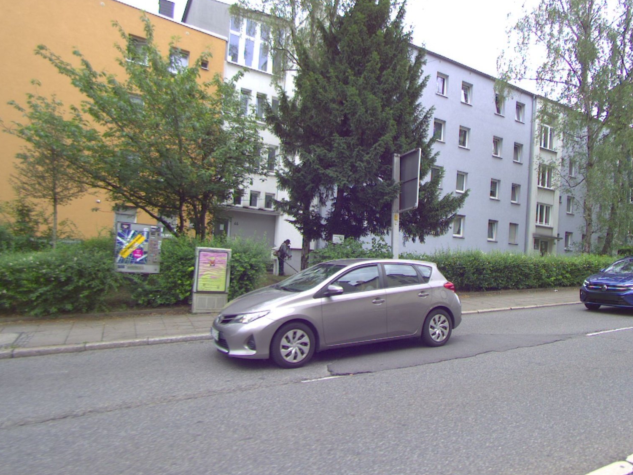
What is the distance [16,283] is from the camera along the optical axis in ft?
27.2

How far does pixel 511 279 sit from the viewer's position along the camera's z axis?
1469 cm

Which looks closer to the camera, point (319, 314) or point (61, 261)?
point (319, 314)

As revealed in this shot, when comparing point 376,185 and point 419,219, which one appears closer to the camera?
point 376,185

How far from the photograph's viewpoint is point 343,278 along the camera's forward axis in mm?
7769

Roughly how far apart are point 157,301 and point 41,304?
2067 millimetres

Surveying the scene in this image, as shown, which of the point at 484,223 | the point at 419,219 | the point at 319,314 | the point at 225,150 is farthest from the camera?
the point at 484,223

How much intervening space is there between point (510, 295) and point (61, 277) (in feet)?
39.7

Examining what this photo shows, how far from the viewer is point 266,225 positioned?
976 inches

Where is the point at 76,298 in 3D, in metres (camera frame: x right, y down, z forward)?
(-4.77, 1.18, 8.75)

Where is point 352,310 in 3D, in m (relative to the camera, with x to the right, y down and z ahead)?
(0.55, 1.03, 6.08)

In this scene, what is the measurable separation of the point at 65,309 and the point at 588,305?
42.6 ft

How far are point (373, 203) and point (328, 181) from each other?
1.43 m

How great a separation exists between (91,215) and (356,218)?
1329 cm

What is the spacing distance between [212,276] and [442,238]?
1868 centimetres

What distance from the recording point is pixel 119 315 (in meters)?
8.90

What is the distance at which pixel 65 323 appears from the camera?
8.03 metres

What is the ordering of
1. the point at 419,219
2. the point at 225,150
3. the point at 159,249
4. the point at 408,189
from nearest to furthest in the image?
the point at 159,249
the point at 408,189
the point at 225,150
the point at 419,219

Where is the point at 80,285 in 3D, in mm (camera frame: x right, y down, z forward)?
(-4700, 935, 8764)

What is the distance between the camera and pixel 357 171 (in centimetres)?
1145

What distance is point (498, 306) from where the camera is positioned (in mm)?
11049

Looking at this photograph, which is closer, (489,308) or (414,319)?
(414,319)

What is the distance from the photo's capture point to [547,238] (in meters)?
29.9
